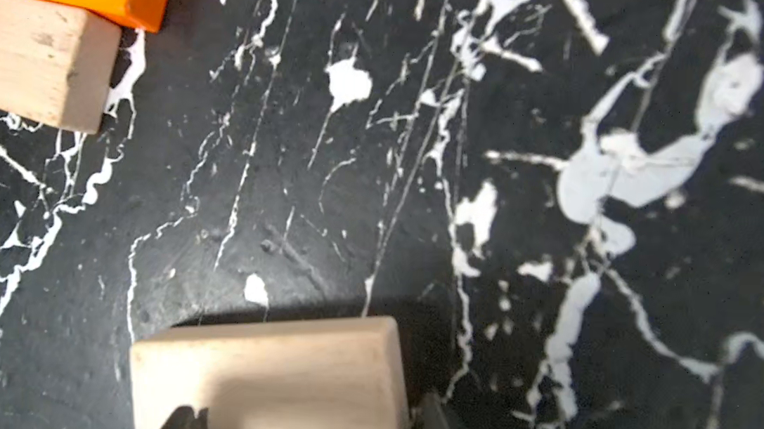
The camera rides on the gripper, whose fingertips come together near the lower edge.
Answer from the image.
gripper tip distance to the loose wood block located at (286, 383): 1.3 centimetres
